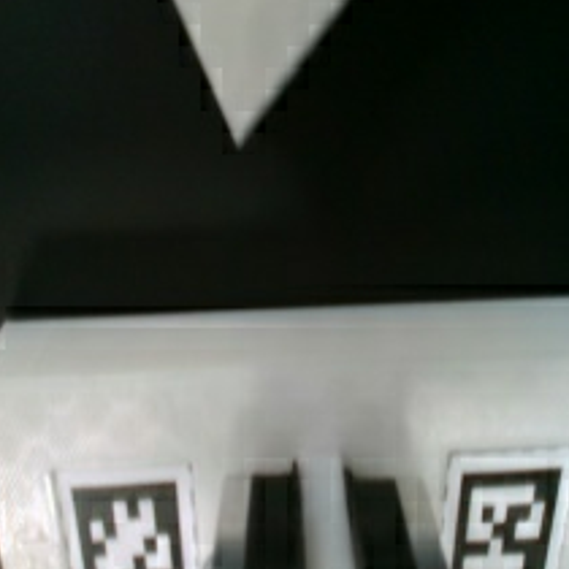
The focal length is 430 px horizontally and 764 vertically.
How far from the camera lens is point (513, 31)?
0.254ft

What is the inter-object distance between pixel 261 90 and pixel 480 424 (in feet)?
0.153

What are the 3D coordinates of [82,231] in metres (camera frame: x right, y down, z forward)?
(-0.039, -0.006, 0.084)

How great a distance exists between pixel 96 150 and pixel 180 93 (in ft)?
0.056

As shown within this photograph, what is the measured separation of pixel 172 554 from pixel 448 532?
4.8 cm

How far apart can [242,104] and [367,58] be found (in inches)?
1.00

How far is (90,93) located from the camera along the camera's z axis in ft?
0.254

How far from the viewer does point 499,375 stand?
6.8cm

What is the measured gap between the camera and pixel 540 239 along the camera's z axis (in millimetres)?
87

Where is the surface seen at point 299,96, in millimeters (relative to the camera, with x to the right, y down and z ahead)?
(3, -20, 79)

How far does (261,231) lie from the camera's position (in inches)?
3.34

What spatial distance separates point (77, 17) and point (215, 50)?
28 mm

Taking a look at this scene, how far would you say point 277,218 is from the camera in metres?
0.084

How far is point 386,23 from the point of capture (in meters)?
0.076

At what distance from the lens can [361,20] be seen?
7.6 cm

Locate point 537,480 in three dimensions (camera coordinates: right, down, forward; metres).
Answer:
(0.043, 0.019, 0.072)

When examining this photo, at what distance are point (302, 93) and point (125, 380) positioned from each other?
0.041 m

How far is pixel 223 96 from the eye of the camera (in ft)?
0.216
